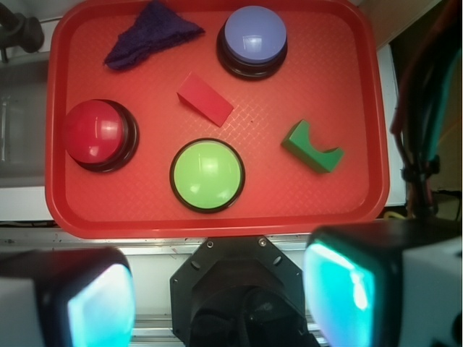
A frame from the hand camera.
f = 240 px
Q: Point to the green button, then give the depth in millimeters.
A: (207, 175), 253 millimetres
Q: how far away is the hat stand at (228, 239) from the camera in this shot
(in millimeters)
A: hat stand not visible
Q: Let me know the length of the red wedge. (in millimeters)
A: 63 millimetres
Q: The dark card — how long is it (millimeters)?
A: not in this picture
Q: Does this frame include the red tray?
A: yes
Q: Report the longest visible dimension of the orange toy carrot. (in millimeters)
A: orange toy carrot not found
